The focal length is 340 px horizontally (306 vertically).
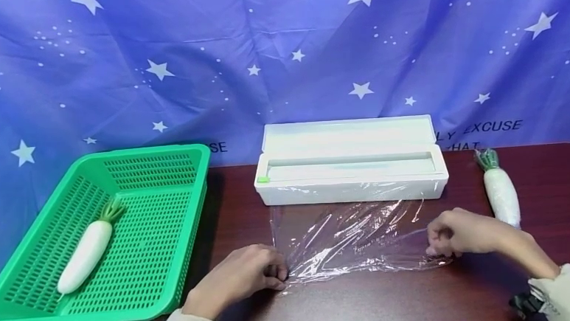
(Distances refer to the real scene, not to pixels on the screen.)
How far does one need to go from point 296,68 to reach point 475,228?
37.8cm

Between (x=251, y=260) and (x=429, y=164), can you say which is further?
(x=429, y=164)

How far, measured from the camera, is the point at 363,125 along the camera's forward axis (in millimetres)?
677

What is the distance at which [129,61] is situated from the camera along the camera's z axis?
23.21 inches

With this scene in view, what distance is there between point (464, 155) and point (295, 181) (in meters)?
0.37

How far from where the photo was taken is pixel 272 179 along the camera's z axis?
0.63 metres

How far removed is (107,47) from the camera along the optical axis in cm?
57.5

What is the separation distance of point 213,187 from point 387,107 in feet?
1.31

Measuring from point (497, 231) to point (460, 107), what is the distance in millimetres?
282

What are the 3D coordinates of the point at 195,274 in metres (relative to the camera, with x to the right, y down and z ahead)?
(-0.147, 0.209, 0.598)

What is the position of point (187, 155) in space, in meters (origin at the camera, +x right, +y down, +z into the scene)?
(-0.190, -0.012, 0.705)

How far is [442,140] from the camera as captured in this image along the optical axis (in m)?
0.65

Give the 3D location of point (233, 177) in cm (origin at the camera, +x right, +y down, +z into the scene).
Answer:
(-10.6, 3.9, 74.6)

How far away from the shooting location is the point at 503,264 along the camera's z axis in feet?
1.69

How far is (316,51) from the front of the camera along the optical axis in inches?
20.97

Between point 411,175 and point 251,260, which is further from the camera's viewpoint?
point 411,175

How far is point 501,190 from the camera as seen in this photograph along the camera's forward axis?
0.56 m

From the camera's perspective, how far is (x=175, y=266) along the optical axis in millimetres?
509

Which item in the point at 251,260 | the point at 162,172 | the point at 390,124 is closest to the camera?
the point at 251,260

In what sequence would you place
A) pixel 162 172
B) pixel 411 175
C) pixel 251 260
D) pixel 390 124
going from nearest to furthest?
1. pixel 251 260
2. pixel 411 175
3. pixel 390 124
4. pixel 162 172

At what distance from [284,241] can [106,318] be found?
0.879ft

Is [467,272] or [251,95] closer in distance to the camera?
[467,272]

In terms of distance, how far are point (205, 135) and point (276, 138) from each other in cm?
14.7
